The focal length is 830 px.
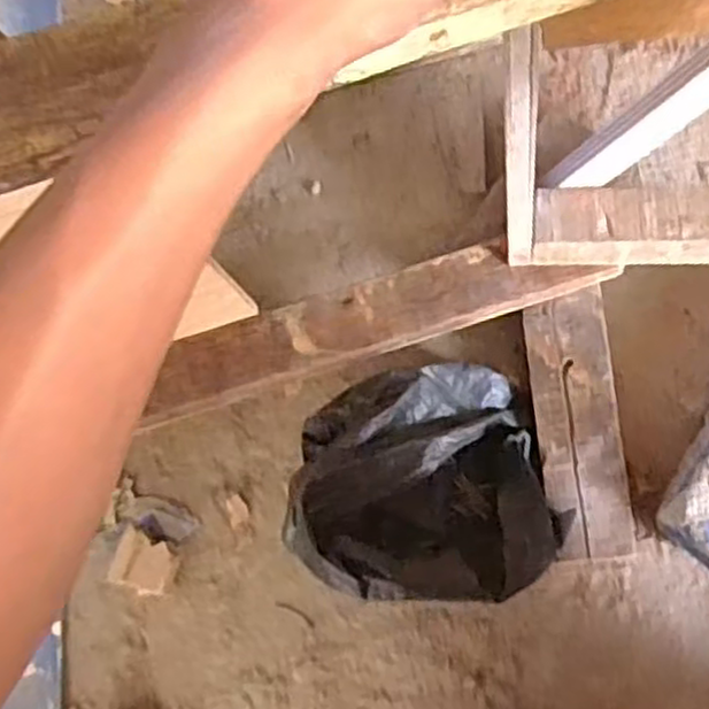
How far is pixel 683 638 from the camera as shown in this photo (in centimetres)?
56.6

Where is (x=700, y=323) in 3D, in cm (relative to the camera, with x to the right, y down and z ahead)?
(27.0, -2.4, 60.6)

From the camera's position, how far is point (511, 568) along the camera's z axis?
533 mm

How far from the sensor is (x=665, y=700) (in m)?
0.559

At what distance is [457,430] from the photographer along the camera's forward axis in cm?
56.9

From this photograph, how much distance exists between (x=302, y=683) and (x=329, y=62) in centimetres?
48.2

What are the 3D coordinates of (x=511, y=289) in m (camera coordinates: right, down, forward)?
(0.116, -0.047, 0.581)

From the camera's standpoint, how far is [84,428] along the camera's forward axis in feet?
0.758

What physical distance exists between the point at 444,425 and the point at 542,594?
142mm

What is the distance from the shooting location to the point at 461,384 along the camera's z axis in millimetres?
586

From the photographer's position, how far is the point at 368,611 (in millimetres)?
606

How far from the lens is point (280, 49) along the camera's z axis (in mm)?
229

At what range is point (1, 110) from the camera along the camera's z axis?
30.7cm

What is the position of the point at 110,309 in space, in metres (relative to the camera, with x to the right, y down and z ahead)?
(-0.060, -0.012, 0.226)

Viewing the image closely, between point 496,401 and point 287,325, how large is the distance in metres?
0.158
